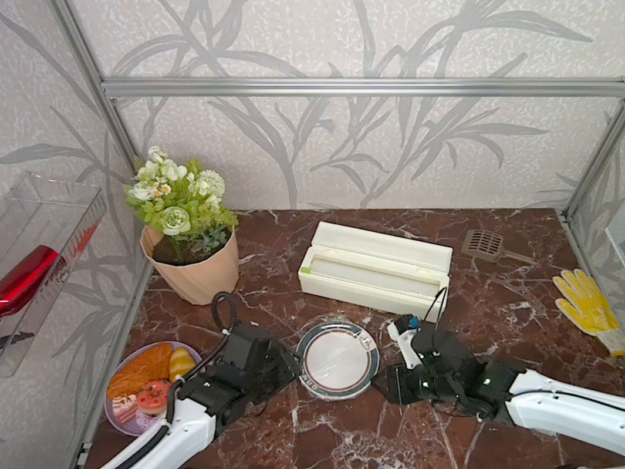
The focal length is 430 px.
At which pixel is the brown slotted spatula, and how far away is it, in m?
(485, 244), 1.127 m
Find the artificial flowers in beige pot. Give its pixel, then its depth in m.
(188, 236), 0.928 m
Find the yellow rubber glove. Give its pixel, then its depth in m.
(583, 308), 1.017 m
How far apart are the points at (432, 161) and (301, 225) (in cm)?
39.7
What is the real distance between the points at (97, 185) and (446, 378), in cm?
88.8
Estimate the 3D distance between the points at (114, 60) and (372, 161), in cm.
63.2
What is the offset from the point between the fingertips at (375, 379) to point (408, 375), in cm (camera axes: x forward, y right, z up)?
-8.5, 5.0, 3.3
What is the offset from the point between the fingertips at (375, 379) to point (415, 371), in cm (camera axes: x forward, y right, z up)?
-9.3, 6.0, 4.1
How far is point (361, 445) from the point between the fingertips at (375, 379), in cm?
13.6
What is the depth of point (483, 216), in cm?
123.0
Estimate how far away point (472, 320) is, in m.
1.014
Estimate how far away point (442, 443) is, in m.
0.836
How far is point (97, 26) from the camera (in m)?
0.873
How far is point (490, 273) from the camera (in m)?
1.103
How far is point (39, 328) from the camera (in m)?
0.636
